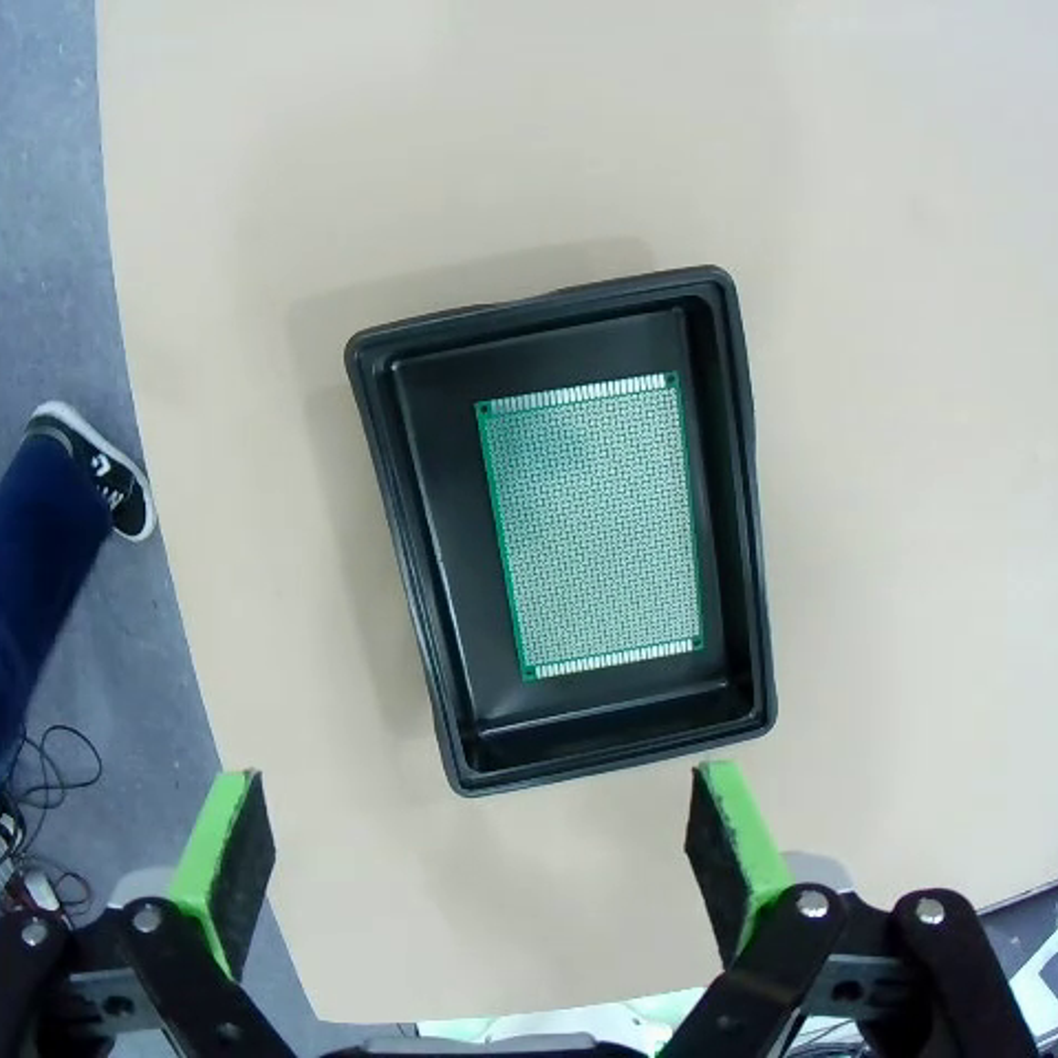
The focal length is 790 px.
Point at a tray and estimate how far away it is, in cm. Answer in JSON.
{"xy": [415, 554], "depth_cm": 28.6}
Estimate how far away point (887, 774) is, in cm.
35.8
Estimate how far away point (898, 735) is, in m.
0.351
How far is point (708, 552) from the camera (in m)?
0.316
